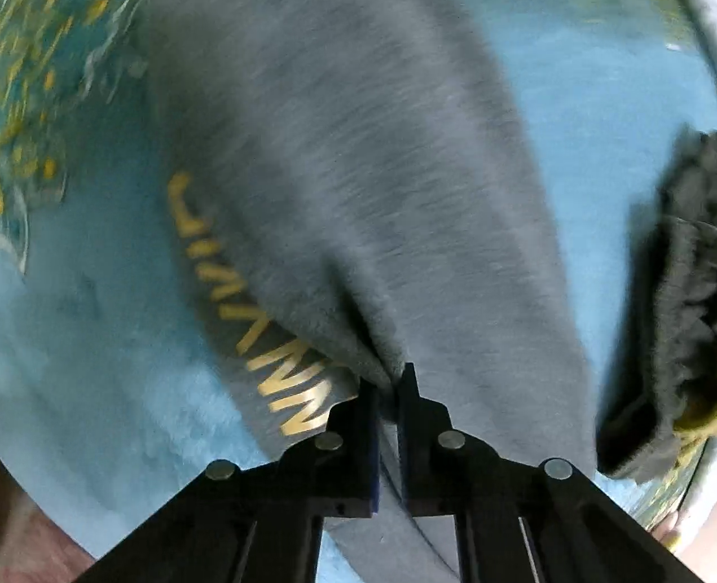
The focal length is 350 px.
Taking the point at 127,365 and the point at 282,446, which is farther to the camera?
the point at 282,446

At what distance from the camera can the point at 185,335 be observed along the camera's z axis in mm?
126

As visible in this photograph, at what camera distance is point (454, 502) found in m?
0.064

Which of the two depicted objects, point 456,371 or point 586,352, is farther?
point 586,352

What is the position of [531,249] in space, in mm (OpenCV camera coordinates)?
(83, -20, 152)

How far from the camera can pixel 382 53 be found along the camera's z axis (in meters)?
0.115

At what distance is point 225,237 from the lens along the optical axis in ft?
0.397

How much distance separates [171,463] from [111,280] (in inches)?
3.51

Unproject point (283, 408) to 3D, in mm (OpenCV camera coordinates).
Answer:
(-33, 50, 141)

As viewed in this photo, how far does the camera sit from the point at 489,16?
126mm

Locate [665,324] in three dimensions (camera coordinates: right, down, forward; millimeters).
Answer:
(212, 25, 169)

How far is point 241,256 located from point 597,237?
0.191m

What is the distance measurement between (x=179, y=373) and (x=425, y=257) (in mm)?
114

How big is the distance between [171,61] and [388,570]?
307 millimetres

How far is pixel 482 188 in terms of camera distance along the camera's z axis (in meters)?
0.138

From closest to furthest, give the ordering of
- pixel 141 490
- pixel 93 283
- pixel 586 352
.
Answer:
1. pixel 93 283
2. pixel 141 490
3. pixel 586 352

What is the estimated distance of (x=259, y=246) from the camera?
122 mm

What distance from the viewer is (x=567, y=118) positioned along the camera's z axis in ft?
0.485

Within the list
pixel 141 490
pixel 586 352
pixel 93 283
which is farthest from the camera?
pixel 586 352

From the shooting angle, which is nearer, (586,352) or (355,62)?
(355,62)

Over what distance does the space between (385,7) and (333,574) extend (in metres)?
0.315

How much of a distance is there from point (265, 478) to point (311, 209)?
0.088 metres

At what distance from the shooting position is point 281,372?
13.8 cm
